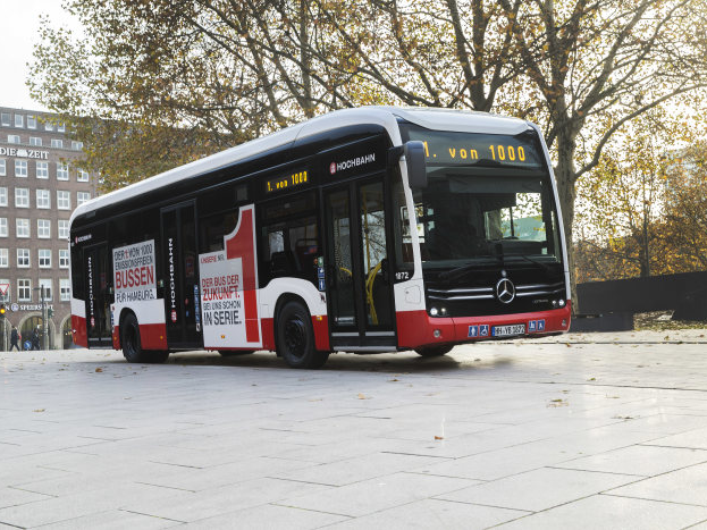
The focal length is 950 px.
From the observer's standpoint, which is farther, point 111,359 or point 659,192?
point 659,192

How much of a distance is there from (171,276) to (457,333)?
22.1 ft

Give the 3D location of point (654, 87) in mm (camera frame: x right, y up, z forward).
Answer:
(8182, 4817, 25820)

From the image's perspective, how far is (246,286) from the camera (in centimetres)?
1459

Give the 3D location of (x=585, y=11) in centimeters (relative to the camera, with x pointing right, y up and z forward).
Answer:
(499, 545, 2044)

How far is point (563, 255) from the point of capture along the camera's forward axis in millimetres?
12714

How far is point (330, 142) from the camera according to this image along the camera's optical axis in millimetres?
12811

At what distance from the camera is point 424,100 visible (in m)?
23.4

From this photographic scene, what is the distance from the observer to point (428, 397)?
899 centimetres

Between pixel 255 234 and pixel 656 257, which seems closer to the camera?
pixel 255 234

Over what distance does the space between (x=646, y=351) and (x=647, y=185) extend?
1254 inches

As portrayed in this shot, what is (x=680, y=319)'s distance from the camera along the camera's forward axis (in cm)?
2572

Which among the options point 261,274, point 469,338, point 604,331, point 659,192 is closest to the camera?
point 469,338

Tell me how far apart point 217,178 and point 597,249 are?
126ft

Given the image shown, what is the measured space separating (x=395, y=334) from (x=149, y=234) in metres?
7.25

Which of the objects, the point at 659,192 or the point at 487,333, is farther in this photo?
the point at 659,192

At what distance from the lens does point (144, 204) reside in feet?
57.7

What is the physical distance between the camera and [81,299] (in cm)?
2027

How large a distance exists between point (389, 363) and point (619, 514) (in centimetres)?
1070

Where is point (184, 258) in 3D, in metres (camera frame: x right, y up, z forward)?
(-2.91, 0.12, 16.28)

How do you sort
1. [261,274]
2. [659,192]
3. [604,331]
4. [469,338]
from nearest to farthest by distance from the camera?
[469,338] → [261,274] → [604,331] → [659,192]

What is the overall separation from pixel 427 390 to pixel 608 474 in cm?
497

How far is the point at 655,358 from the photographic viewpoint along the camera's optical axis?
42.6ft
